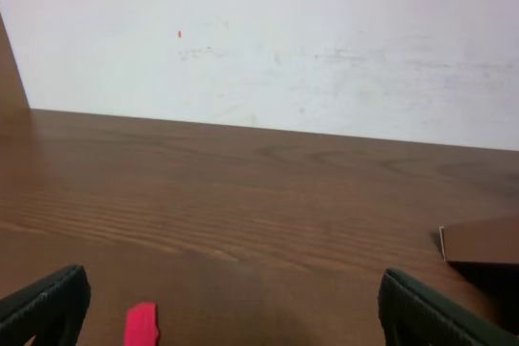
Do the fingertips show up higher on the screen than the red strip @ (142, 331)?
Yes.
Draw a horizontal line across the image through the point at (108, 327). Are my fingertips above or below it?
The fingertips appear above the point at (108, 327) in the image.
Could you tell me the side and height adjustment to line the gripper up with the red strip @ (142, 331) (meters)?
It needs 0.070 m left and 0.150 m down.
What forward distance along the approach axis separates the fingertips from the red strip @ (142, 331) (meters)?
That'd be 0.096 m.
